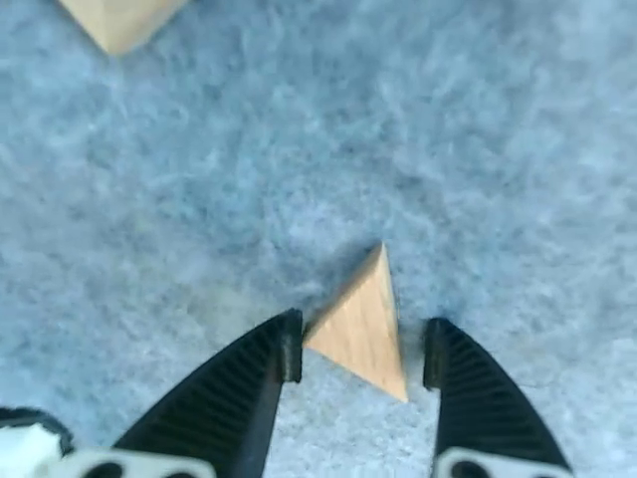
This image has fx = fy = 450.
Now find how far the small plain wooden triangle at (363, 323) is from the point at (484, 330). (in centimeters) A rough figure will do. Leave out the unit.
3

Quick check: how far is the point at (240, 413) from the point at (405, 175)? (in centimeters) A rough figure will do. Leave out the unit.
6

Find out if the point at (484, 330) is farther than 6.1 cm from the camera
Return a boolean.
True

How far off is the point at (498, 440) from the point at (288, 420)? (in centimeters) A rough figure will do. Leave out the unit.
7

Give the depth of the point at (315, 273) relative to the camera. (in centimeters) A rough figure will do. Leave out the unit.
11

